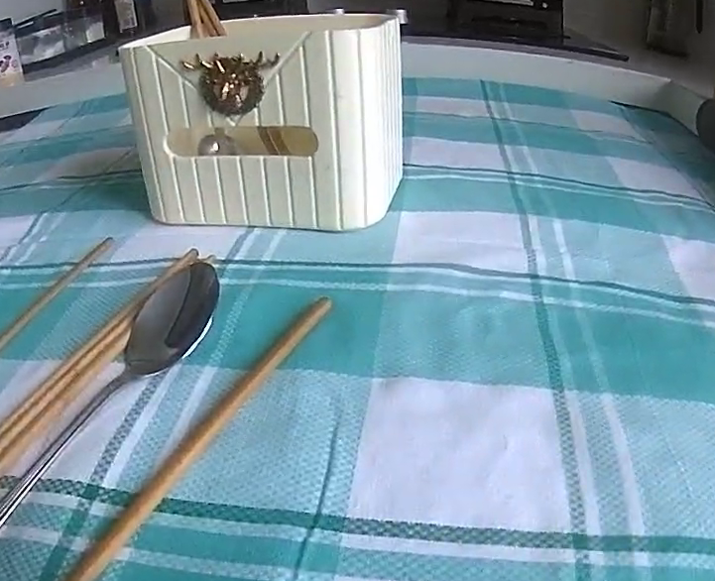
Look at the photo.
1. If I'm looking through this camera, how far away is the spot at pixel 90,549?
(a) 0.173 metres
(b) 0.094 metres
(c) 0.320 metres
a
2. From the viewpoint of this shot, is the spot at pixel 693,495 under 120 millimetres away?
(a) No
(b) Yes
a
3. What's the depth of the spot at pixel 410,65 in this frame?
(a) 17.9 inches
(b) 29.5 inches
b
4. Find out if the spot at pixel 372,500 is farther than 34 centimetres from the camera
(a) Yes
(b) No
b
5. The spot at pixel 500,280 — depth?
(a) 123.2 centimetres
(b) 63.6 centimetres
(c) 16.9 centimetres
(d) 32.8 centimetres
d
